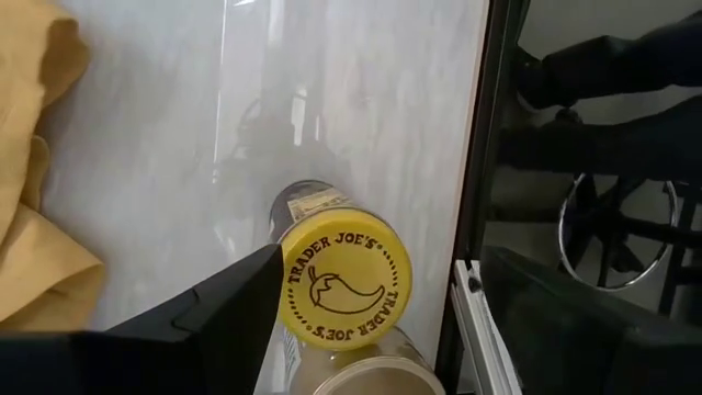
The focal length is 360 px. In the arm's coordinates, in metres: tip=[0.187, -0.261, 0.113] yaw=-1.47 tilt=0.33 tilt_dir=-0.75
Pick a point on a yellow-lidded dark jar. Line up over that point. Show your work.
Yellow-lidded dark jar: at (342, 272)
Going straight down, the gripper lands at: (378, 256)
Offset right in the image: about -0.012 m
Offset up in the image: about -0.005 m
Image right, in the arm's axes = (cos(yaw), sin(yaw)) = (cos(-1.47), sin(-1.47)) = (0.101, -0.995)
Image up, in the arm's axes = (-sin(yaw), cos(yaw)) = (0.995, 0.101)
Move = offset right * image right + offset up * image up = -0.012 * (0.101, -0.995) + (-0.005) * (0.995, 0.101) = (-0.006, 0.011) m
New position = tip + move = (0.187, -0.261) + (-0.006, 0.011) = (0.181, -0.250) m
Length of the move = sqrt((-0.006)^2 + 0.011^2) = 0.013 m
Lined up before the move (within 0.02 m)? 0.013 < 0.02, so yes
